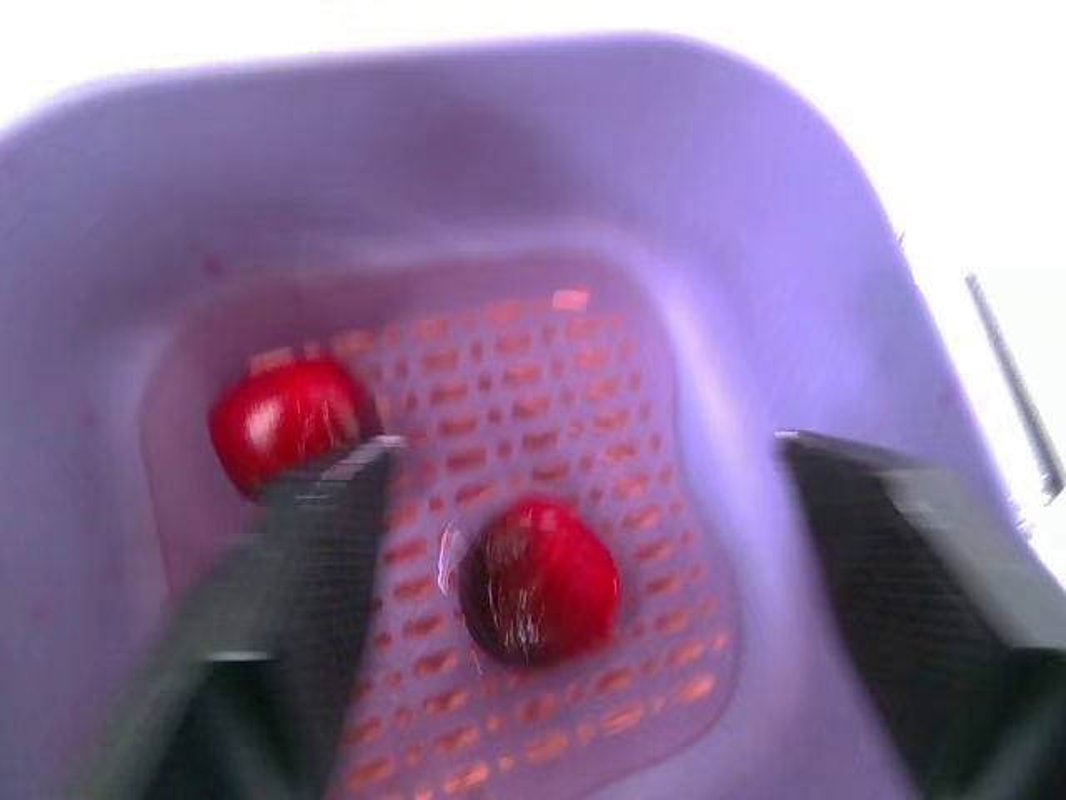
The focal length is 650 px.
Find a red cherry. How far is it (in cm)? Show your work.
Pixel: (293, 412)
Endpoints: (218, 452), (357, 383)
Apparent span = √((357 - 218)² + (452 - 383)²) = 155 px
True span ≈ 2.9 cm
Depth = focal length × true span / apparent span = 650 × 2.9 / 155 = 12.2 cm
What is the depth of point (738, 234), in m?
0.135
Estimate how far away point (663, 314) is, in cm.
15.7
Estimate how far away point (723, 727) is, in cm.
14.1
